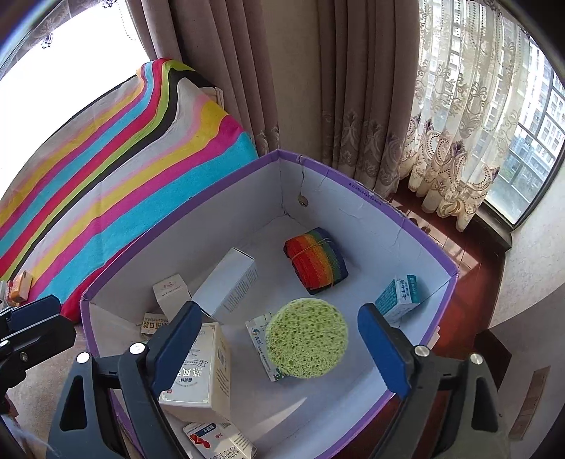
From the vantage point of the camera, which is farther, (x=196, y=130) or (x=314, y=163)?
(x=196, y=130)

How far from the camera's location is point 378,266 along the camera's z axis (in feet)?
0.811

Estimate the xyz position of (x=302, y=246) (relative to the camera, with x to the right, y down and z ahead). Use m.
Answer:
(0.031, 0.002, 0.271)

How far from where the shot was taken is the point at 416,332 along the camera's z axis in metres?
0.157

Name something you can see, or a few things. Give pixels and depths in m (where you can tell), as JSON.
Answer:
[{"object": "rainbow strap roll", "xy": [315, 260], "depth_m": 0.260}, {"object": "round green sponge", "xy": [306, 337]}, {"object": "teal-and-white box", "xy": [398, 297], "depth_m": 0.188}, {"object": "tall printed carton", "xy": [201, 367], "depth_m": 0.160}, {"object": "orange box", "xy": [21, 286]}]

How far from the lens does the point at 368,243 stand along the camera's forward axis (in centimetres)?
24.3

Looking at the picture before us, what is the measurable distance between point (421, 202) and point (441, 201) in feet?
0.522

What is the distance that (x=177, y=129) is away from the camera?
326mm

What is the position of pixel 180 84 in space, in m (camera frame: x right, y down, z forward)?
(-0.165, -0.273, 0.268)

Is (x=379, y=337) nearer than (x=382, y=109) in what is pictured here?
Yes

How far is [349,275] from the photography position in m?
0.276

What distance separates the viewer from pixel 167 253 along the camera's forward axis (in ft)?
0.760

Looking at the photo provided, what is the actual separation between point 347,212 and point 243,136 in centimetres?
17.1

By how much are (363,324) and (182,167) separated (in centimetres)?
28.7

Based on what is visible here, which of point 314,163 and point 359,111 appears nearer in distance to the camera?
point 314,163

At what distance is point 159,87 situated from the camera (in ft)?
1.025

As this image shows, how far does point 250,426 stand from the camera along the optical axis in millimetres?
185

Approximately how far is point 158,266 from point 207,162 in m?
0.149
